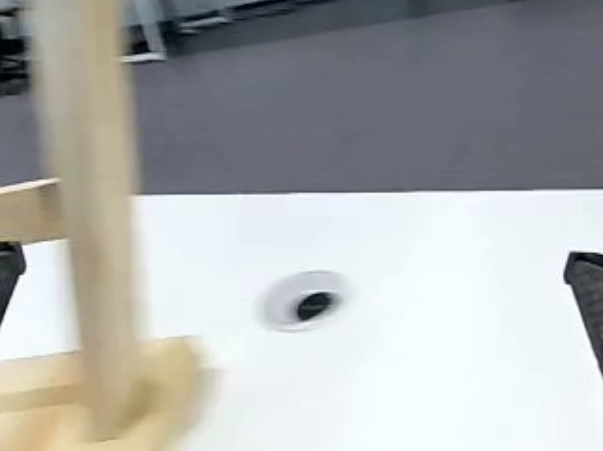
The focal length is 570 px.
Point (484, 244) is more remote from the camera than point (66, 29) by 145 mm.
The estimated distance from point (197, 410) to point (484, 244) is 199 mm.
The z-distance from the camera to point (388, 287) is 346 mm.
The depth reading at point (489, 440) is 242 mm.
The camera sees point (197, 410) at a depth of 292 mm.
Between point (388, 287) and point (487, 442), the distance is 119 mm.
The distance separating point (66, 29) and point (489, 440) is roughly 237 mm.
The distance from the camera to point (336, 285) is 358 mm.
